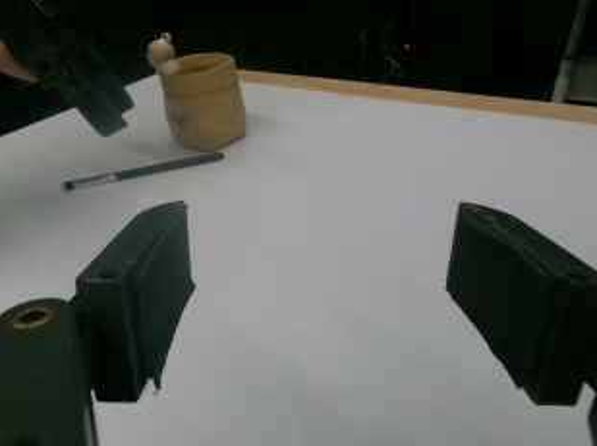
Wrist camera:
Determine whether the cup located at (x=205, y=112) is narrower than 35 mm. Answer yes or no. no
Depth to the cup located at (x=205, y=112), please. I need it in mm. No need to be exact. Roughly 391 mm from the viewpoint.
